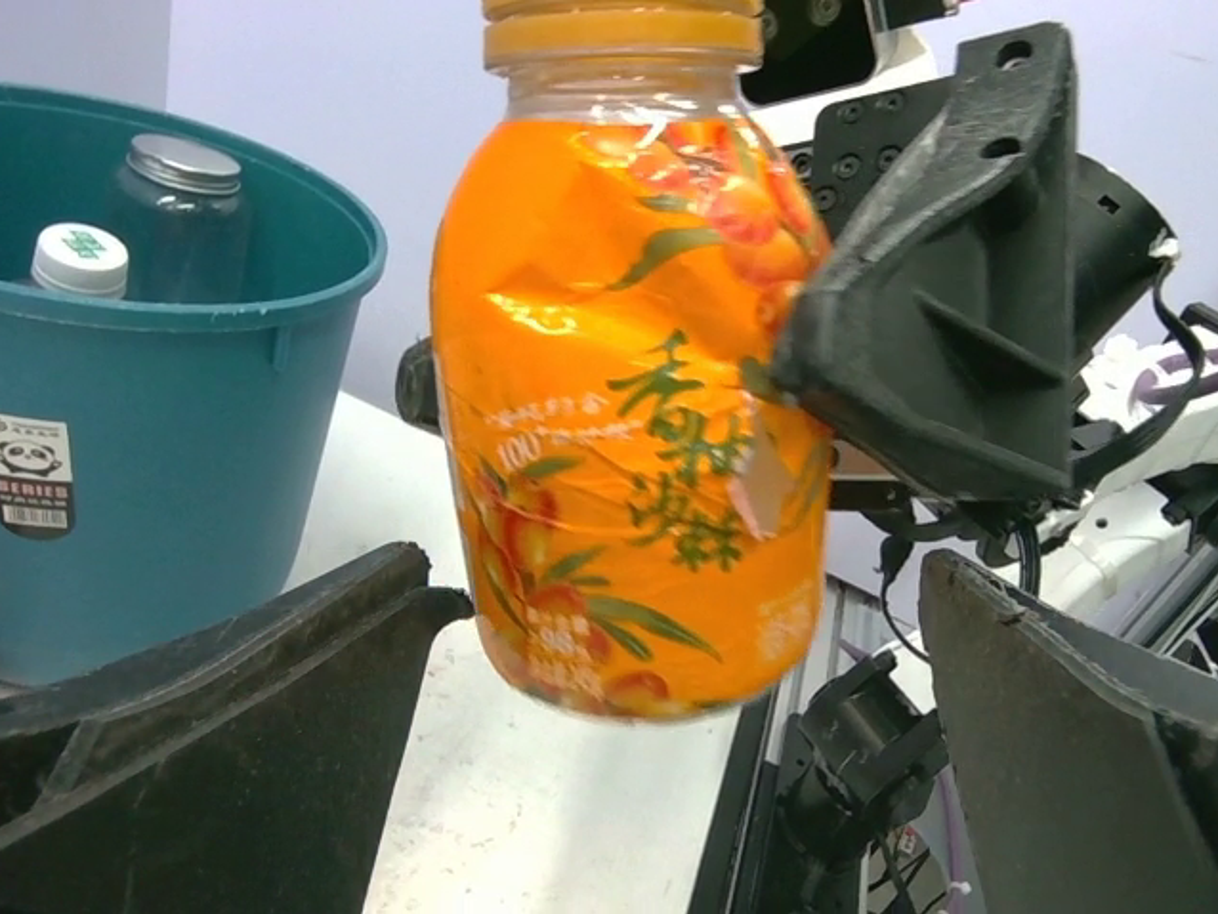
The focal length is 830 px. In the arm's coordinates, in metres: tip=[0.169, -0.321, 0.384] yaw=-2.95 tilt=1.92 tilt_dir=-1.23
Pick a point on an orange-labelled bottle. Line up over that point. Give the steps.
Orange-labelled bottle: pixel (634, 243)
Spot straight below the gripper: (671, 561)
Error right in the image ~ -0.026 m
Error up in the image ~ -0.016 m (measured parallel to the ground, though from here the point appears above the landing spot)
Image right, in the arm's axes = (cos(yaw), sin(yaw)) = (cos(-2.95), sin(-2.95)) = (-0.982, -0.190)
Image up, in the arm's axes = (-sin(yaw), cos(yaw)) = (0.190, -0.982)
Move = error right * image right + error up * image up = -0.026 * (-0.982, -0.190) + (-0.016) * (0.190, -0.982) = (0.022, 0.021) m
Goal = tip + move = (0.169, -0.321) + (0.022, 0.021) = (0.191, -0.300) m
Distance to move = sqrt(0.022**2 + 0.021**2) = 0.030 m
Lined up already (within 0.02 m)? 0.030 >= 0.02, so no
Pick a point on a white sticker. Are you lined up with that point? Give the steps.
White sticker: pixel (27, 443)
Spot straight below the gripper: (671, 561)
Error right in the image ~ -0.231 m
Error up in the image ~ 0.177 m
Image right, in the arm's axes = (cos(yaw), sin(yaw)) = (cos(-2.95), sin(-2.95)) = (-0.982, -0.190)
Image up, in the arm's axes = (-sin(yaw), cos(yaw)) = (0.190, -0.982)
Move = error right * image right + error up * image up = -0.231 * (-0.982, -0.190) + 0.177 * (0.190, -0.982) = (0.260, -0.130) m
Goal = tip + move = (0.169, -0.321) + (0.260, -0.130) = (0.429, -0.451) m
Distance to move = sqrt(0.260**2 + (-0.130)**2) = 0.291 m
Lined up (within 0.02 m)? 0.291 >= 0.02, so no
